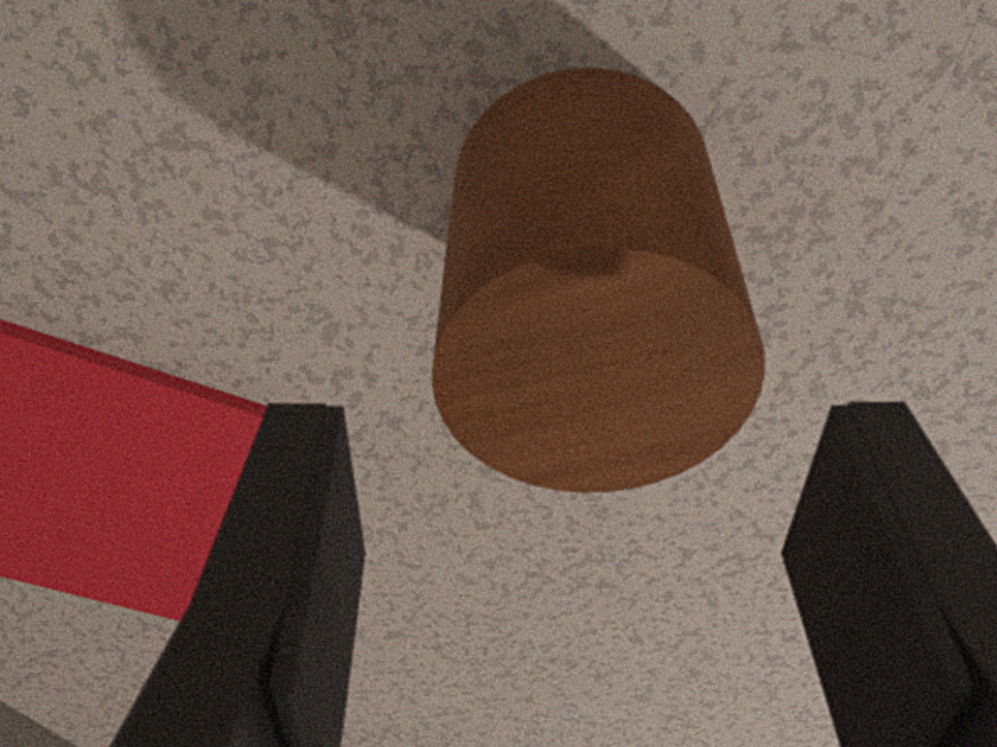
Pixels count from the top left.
gripper proximity winner the cylinder vs the tile - the cylinder
gripper proximity winner point (324, 125) vs point (167, 594) - point (324, 125)
